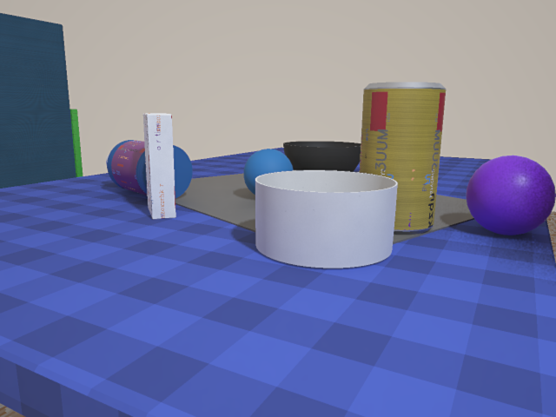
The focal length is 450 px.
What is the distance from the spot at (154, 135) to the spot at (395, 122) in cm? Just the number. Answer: 21.0
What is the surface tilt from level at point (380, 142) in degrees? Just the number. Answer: 90
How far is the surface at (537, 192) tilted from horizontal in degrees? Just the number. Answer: 76
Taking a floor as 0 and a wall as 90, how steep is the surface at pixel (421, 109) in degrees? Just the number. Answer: 90
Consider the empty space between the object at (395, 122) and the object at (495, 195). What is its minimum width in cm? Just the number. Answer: 2.5
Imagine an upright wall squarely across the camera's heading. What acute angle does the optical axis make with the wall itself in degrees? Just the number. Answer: 77
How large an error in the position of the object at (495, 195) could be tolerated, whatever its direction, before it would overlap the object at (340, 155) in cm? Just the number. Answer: 17.3
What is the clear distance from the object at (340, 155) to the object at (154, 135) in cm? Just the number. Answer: 16.3
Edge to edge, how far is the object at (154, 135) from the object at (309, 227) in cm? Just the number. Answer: 10.5
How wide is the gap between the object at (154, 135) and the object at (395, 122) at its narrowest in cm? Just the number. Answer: 16.9
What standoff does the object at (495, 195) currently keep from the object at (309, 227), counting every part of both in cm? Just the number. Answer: 8.0
